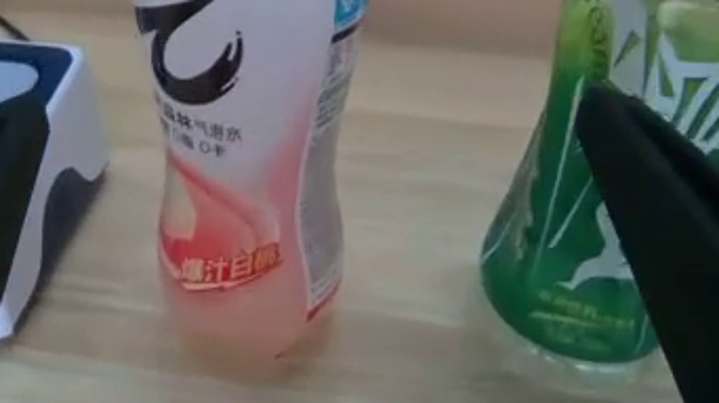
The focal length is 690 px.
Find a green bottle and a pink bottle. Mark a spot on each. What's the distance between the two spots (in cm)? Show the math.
Green bottle: pixel (669, 34), depth ≈ 16.5 cm
Pink bottle: pixel (251, 76), depth ≈ 17.2 cm
Offset in the image plane ≈ 10.1 cm
Depth offset = 17.2 - 16.5 = 0.7 cm
Total distance = sqrt(offset in the image plane^2 + depth offset^2) = sqrt(10.1^2 + 0.7^2) = 10.1 cm
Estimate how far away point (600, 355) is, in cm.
23.5
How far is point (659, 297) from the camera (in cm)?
10.0
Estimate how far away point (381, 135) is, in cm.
37.4
